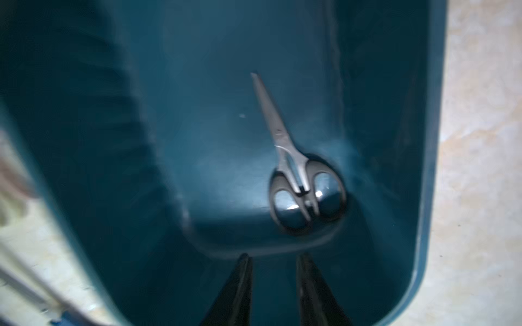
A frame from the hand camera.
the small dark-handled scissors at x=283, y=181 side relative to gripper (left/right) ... right
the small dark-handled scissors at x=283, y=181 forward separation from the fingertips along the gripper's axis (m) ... 0.06
